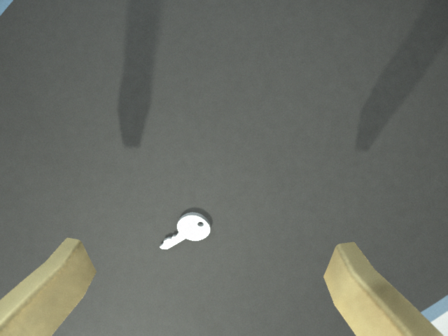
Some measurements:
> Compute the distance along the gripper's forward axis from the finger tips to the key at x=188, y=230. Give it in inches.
1.6 in
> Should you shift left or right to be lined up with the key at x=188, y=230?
Left
